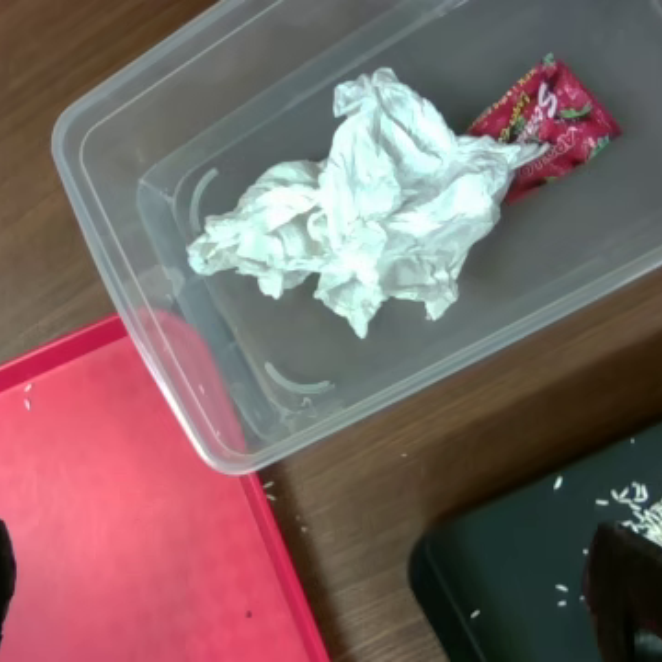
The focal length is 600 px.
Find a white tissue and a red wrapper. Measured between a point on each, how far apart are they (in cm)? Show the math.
White tissue: pixel (370, 217), depth ≈ 30.4 cm
Red wrapper: pixel (550, 113), depth ≈ 30.7 cm
Difference across the image ≈ 10.9 cm
Depth difference = 30.7 - 30.4 = 0.3 cm
Total distance = sqrt(difference across the image^2 + depth difference^2) = sqrt(10.9^2 + 0.3^2) = 10.9 cm
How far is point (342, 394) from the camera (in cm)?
34.2
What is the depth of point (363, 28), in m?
0.337
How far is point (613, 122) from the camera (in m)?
0.304
